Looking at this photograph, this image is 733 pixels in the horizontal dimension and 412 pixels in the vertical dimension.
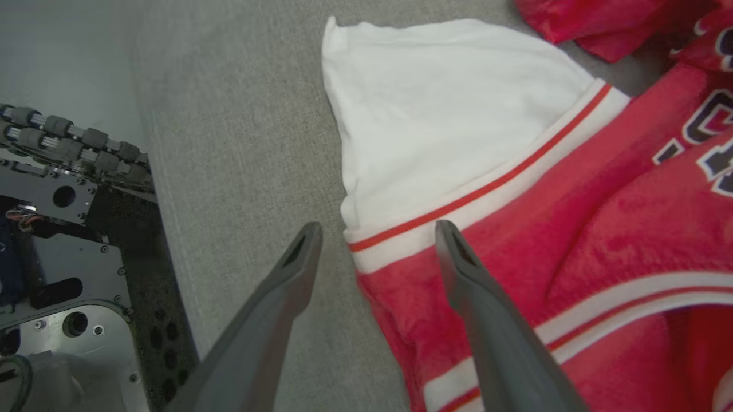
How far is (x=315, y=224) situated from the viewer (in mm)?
105

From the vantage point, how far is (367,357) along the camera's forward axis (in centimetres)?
12.5

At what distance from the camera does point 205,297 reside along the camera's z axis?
5.24 inches

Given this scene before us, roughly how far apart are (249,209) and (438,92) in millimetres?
109

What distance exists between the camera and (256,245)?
0.132m

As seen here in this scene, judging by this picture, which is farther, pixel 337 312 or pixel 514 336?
pixel 337 312

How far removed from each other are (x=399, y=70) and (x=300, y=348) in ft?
0.465

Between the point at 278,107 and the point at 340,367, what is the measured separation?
5.02 inches

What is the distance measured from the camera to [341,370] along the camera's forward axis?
0.408 ft

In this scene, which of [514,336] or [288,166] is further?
[288,166]

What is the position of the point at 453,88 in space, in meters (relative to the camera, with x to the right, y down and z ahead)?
(0.045, -0.060, 0.142)

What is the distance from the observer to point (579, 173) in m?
0.122

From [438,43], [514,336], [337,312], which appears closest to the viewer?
[514,336]

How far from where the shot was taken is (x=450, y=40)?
150mm

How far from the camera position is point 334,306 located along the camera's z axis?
0.128m

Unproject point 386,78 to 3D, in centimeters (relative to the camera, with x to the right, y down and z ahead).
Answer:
(1.1, -6.4, 14.1)

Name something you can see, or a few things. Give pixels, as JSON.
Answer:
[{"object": "garment", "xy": [486, 171]}]

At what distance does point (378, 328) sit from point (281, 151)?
95mm
